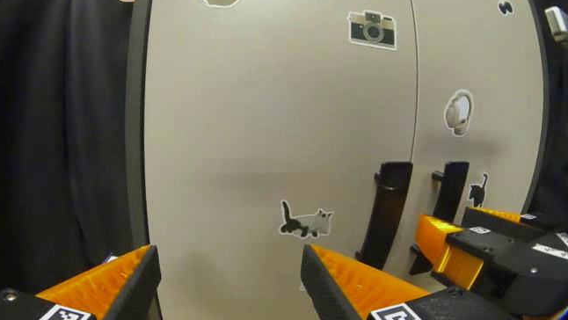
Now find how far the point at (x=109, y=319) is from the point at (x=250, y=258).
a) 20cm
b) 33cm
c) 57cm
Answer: a
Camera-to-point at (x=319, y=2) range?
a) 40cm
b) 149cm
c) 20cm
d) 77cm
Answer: c
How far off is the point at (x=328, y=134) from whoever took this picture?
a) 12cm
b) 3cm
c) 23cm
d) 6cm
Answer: c
